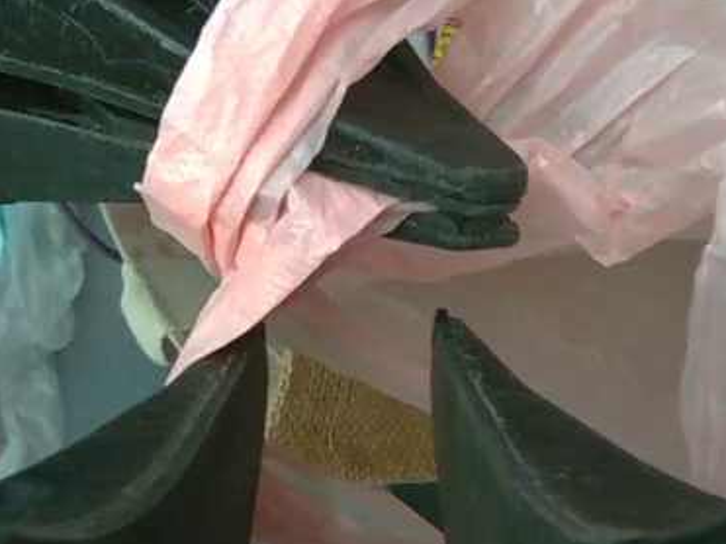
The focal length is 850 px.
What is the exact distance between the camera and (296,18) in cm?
11.2

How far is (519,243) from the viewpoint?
131mm

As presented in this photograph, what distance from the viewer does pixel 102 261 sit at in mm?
786

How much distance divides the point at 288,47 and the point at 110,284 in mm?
693

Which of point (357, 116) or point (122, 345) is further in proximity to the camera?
point (122, 345)

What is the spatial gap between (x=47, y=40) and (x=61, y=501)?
76 millimetres

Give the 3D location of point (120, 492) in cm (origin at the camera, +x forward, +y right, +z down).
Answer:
(7.4, -2.1, 1.9)

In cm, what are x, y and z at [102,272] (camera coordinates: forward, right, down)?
(78.3, -24.1, 0.0)

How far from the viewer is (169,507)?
0.242 feet

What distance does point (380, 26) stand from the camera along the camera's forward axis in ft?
0.391

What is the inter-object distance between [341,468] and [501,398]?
13.6cm

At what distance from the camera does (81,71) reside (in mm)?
122

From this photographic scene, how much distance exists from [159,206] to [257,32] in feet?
0.096

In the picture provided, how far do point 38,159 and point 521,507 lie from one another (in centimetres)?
9.5

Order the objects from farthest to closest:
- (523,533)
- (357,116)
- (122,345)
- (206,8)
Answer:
(122,345), (206,8), (357,116), (523,533)

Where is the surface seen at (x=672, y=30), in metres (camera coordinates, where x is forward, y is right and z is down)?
(0.140, 0.052, -0.040)

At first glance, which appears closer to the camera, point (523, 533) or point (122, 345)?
point (523, 533)

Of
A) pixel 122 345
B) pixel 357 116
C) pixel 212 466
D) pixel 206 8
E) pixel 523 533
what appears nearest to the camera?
pixel 523 533

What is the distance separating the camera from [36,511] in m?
0.067

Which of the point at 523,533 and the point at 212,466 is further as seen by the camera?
the point at 212,466

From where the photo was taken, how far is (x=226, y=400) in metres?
0.105

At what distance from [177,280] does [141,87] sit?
166 mm

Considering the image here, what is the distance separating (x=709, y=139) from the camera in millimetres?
139
